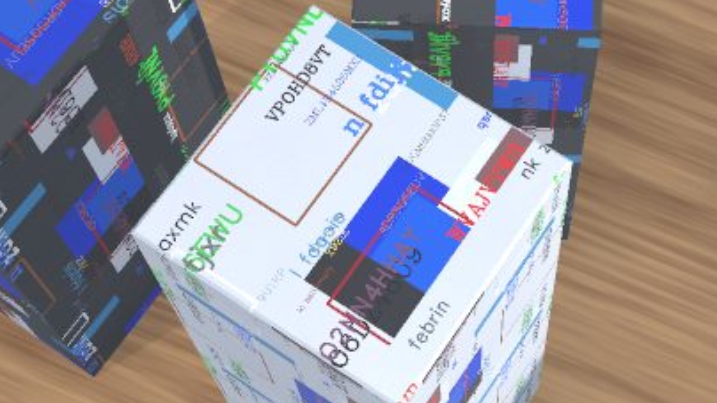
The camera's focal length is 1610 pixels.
(1) For this image, determine the depth of the box at pixel (x=20, y=96). A rough figure will do. Tell me briefly.
Solution: It's roughly 16 inches from the lens.
(2) Less than 6 inches from the camera: is that where point (x=425, y=98) is?
Solution: No
(3) How much is the distance from the box at pixel (x=20, y=96) to point (x=458, y=61)? A rough figure will do. Tell me briefly.
Solution: That's roughly 5 inches.
